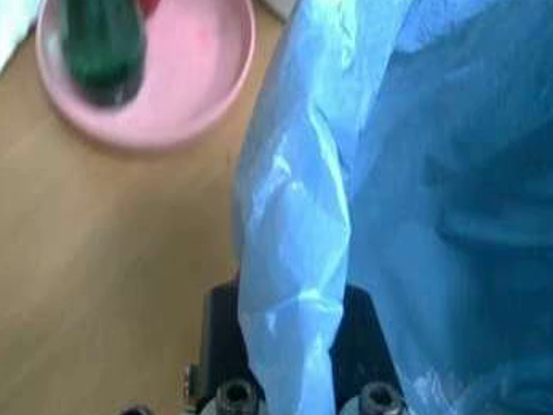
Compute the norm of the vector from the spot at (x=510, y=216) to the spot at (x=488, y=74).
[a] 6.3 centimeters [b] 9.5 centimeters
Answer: a
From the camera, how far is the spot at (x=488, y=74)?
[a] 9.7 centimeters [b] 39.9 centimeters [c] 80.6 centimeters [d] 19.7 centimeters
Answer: d
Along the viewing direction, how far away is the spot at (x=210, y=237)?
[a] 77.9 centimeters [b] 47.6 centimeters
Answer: b
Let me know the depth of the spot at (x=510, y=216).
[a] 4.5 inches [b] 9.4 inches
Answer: b
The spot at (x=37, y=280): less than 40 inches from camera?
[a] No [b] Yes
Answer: b
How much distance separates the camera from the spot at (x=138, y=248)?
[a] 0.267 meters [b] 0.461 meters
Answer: b
